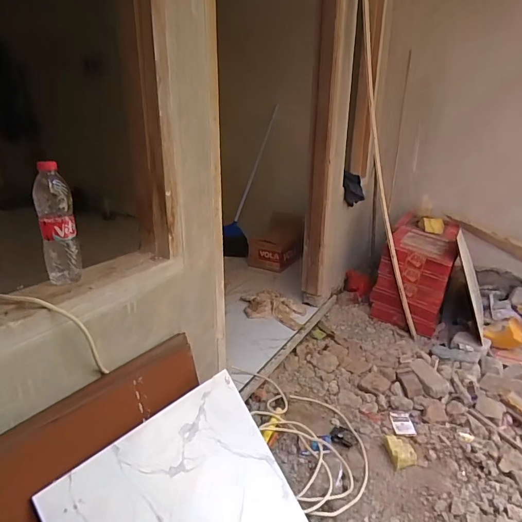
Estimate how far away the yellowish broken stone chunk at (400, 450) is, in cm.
120.2
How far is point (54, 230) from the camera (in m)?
0.69
